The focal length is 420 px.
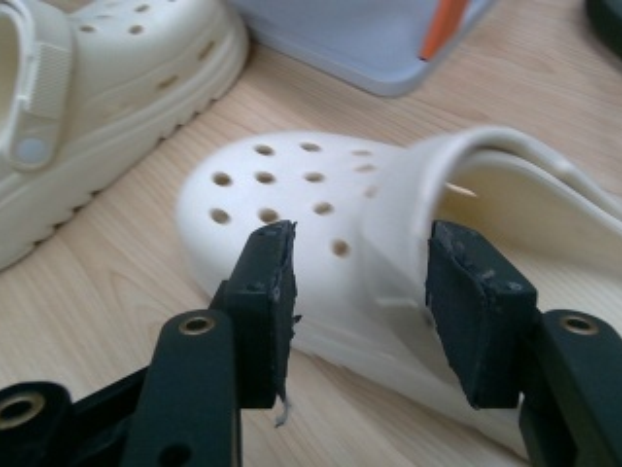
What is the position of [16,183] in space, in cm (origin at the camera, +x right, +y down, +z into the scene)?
(-16.9, -2.8, 24.8)

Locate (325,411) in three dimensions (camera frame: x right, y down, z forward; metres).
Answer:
(0.007, 0.082, 0.195)

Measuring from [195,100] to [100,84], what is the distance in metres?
0.064

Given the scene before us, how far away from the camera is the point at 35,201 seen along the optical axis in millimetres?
259

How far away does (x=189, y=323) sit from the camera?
0.071 meters

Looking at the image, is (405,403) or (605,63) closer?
(405,403)

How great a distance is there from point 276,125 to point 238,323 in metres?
0.233

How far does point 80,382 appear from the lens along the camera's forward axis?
226mm

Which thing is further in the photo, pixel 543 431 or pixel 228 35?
pixel 228 35

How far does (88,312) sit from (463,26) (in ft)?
0.995

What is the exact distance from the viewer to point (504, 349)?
0.236ft

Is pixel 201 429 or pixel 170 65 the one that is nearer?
pixel 201 429

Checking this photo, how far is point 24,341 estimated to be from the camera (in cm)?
24.5

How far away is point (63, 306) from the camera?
0.252 metres

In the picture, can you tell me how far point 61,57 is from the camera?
228 millimetres

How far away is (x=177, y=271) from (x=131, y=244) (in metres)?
0.040

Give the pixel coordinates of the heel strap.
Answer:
[510, 137]

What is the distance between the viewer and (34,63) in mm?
222
